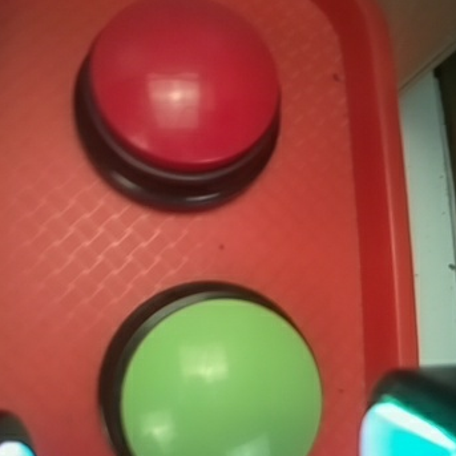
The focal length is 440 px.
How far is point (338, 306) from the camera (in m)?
0.19
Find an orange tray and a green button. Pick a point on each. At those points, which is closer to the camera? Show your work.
Orange tray: at (343, 208), depth ≈ 19.8 cm
Green button: at (218, 400), depth ≈ 14.5 cm
Comparison: 14.5 < 19.8
Answer: green button
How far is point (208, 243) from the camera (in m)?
0.18
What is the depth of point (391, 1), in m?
0.20
